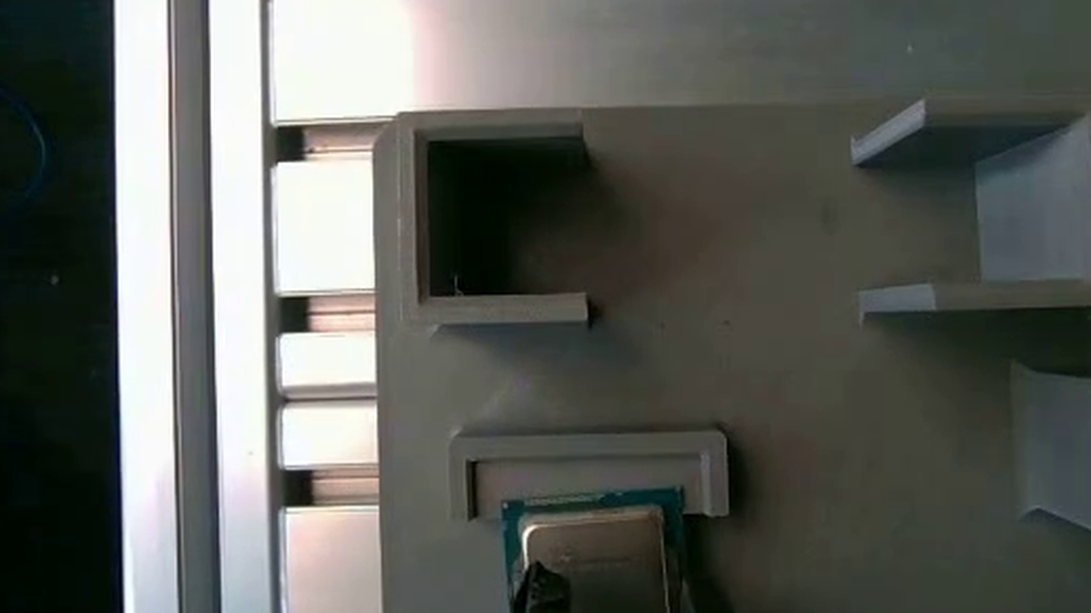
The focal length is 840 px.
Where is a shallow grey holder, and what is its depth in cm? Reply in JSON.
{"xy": [1033, 152], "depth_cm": 16.2}
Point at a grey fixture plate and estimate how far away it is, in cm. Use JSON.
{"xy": [873, 552], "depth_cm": 18.3}
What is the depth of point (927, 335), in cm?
18.4
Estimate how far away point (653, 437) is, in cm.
17.3
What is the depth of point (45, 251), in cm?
106.6
